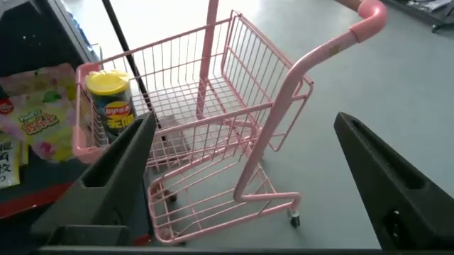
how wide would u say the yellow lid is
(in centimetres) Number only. 6.7
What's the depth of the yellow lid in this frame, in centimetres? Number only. 39.8
